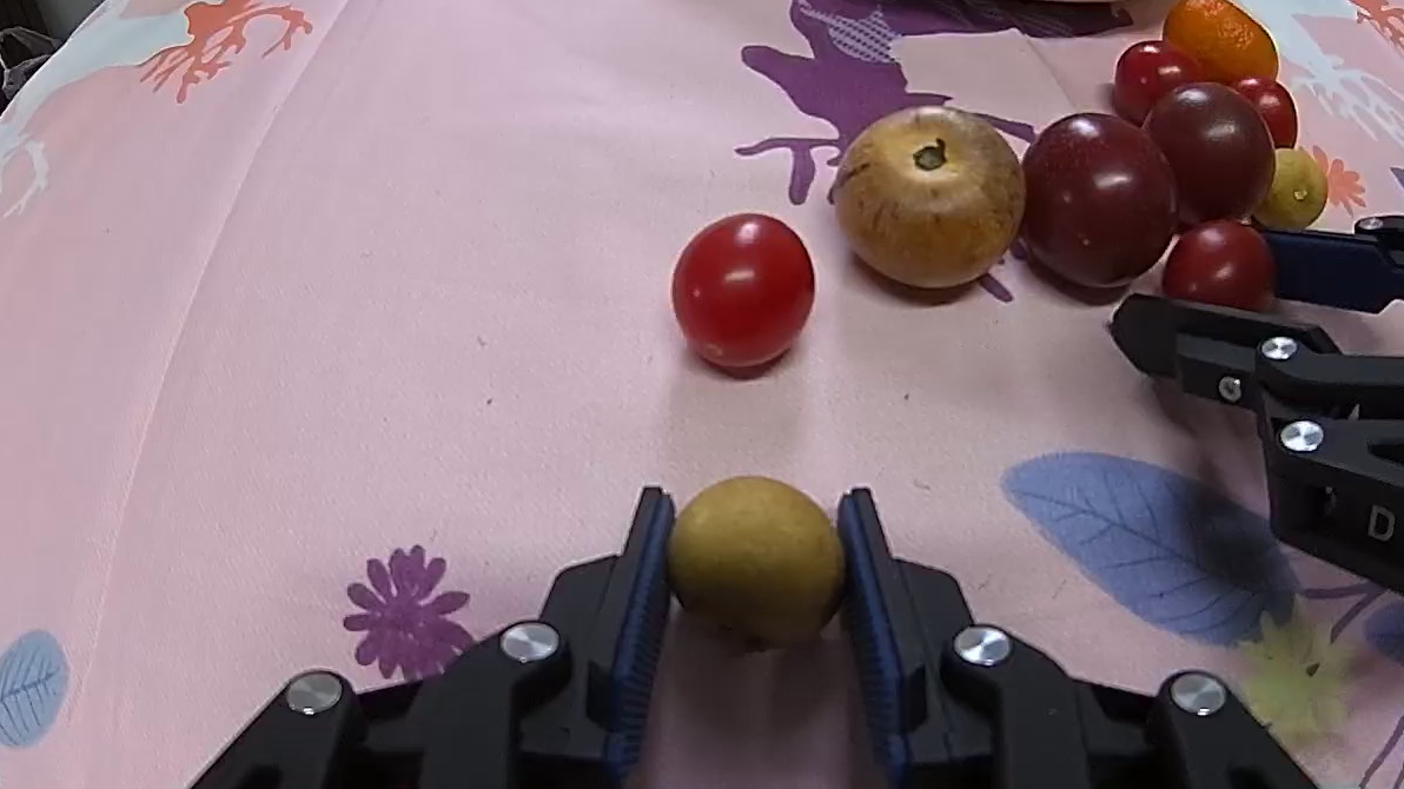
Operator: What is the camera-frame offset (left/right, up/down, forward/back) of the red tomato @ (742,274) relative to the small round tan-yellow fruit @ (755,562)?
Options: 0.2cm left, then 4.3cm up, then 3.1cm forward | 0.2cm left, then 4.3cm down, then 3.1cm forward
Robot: 0.2cm left, then 4.3cm up, then 3.1cm forward
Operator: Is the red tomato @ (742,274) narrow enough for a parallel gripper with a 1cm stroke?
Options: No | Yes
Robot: No
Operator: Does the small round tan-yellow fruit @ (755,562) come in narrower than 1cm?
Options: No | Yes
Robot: No
